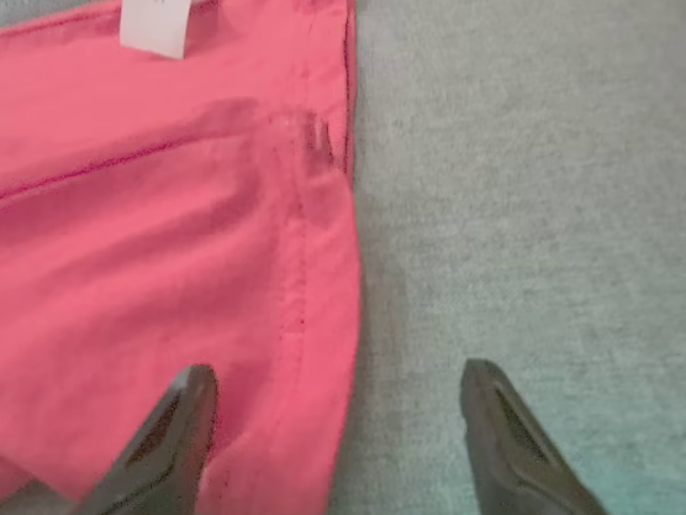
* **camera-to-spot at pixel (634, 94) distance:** 17.5 cm
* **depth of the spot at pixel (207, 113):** 14.7 cm
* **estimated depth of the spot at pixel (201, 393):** 9.6 cm
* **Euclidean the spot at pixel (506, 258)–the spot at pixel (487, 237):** 0.8 cm
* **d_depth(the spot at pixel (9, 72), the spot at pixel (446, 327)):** 11.5 cm
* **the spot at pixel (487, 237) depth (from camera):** 14.4 cm
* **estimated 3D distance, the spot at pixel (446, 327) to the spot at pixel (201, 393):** 5.6 cm
